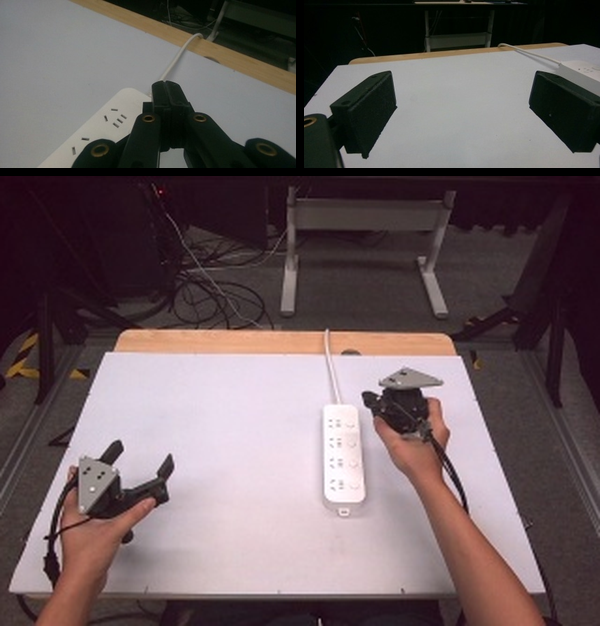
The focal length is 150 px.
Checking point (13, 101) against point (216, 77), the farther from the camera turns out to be point (216, 77).
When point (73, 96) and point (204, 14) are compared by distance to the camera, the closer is point (73, 96).
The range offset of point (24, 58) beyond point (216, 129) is 0.20 m.
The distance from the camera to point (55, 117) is 0.19 m.
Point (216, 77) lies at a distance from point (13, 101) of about 0.31 m.
